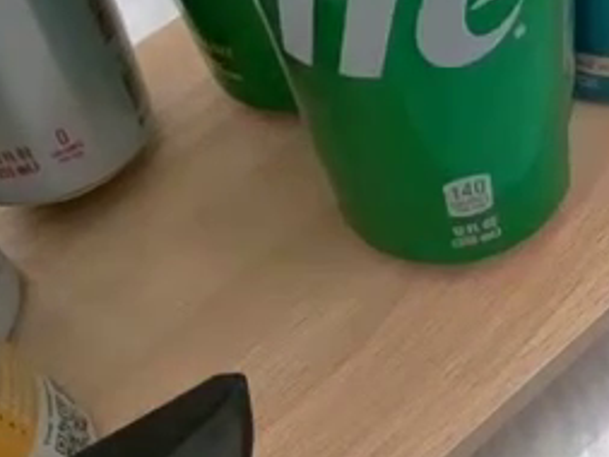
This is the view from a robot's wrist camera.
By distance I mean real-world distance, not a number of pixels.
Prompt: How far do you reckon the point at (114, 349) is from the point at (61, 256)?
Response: 0.041 meters

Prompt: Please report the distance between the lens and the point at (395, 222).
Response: 0.188 meters

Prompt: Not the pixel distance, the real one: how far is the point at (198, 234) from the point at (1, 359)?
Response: 0.078 meters

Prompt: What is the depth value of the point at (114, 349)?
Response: 0.219 meters

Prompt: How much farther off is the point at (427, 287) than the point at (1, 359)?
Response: 0.033 meters

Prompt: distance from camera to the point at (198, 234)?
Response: 0.236 meters

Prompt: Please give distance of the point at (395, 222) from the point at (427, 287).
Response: 0.024 meters

